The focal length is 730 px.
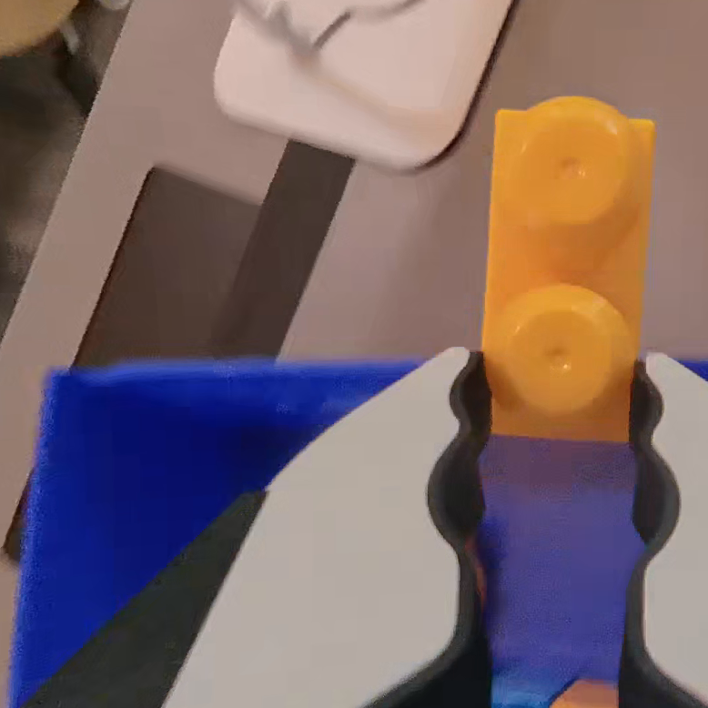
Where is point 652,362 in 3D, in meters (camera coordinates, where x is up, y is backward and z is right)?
(-0.001, -0.112, 0.050)

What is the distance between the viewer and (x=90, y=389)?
36.4cm

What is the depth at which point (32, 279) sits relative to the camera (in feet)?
1.775

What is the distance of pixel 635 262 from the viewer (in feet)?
0.420

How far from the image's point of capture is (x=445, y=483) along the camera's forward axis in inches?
3.75

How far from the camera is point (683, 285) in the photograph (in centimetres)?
30.8

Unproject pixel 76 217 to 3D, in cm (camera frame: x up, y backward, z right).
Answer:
(8.0, -52.9, -15.4)

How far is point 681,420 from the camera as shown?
9.7 centimetres

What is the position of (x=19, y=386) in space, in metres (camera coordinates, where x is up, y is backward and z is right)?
(-0.025, -0.531, -0.190)

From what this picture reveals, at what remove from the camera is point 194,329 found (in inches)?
18.21

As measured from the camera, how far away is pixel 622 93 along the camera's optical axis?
340mm

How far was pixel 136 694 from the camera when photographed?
0.073 m
